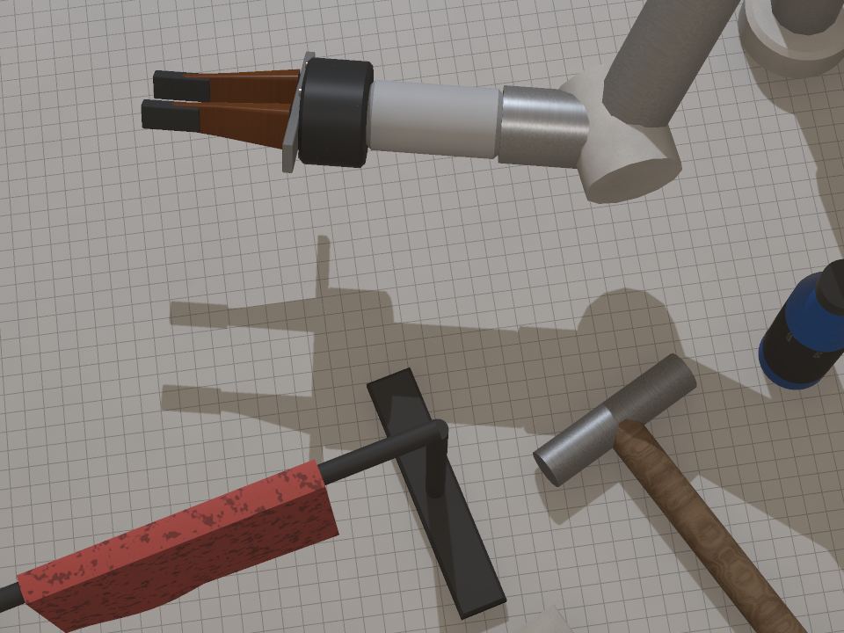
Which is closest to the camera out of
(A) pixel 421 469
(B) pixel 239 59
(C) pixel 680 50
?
(C) pixel 680 50

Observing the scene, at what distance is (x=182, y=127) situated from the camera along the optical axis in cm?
99.0

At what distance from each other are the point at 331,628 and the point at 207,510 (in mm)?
184

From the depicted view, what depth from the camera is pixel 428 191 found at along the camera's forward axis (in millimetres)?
1120

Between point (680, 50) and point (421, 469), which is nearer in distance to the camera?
point (680, 50)

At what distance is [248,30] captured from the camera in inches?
45.54

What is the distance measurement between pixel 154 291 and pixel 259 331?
0.247 feet

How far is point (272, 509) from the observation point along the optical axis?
0.885m

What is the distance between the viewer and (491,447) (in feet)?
3.496

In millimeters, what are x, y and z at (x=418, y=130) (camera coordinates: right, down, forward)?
(-2, -109, 984)

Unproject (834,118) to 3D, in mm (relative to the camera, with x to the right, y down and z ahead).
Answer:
(280, -134, 1136)

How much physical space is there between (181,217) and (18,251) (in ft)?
0.357

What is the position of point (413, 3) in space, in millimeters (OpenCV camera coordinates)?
(-6, -217, 1163)

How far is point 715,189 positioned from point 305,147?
299 mm

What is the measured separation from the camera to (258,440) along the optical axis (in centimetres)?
106.7

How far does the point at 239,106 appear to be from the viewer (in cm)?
98.1

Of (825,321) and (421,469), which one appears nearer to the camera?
(825,321)

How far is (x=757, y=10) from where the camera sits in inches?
44.19

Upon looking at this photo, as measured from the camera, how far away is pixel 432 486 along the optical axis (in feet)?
3.319

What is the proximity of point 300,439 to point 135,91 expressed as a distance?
10.62 inches

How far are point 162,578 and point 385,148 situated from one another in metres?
0.283

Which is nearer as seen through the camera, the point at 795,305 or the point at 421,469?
the point at 795,305

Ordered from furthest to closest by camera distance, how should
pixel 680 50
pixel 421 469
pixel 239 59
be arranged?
pixel 239 59 > pixel 421 469 > pixel 680 50
